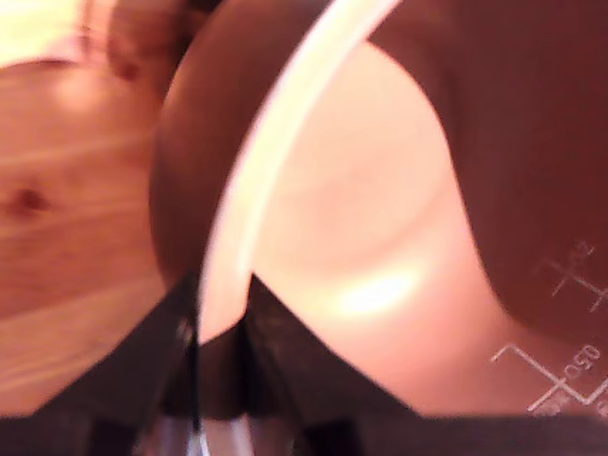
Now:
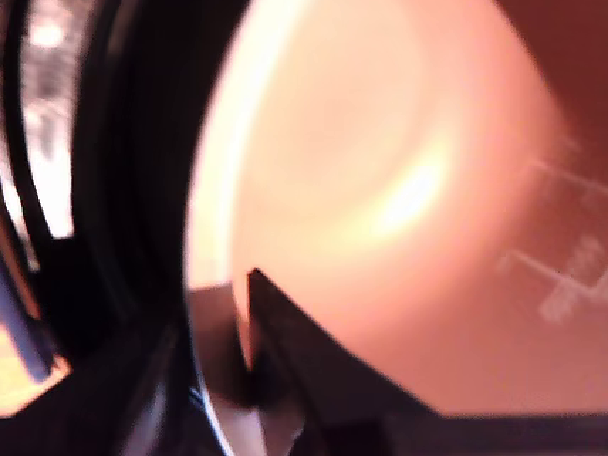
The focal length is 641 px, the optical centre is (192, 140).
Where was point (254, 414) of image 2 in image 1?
moved
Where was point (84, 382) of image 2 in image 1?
on the gripper
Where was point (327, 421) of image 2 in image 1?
on the gripper
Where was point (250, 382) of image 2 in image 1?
on the gripper
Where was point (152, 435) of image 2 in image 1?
on the gripper
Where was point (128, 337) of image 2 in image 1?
on the gripper
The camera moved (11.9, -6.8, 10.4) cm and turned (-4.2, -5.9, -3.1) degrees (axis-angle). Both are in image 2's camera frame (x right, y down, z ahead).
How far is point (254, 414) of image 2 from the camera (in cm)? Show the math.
Same point in image 1: it moved, so can't triangulate
Depth by eye ~ 11.6 cm
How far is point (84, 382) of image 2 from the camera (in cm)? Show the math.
Same point in image 1: it moves with the camera, so can't triangulate
Depth by eye ~ 8.8 cm
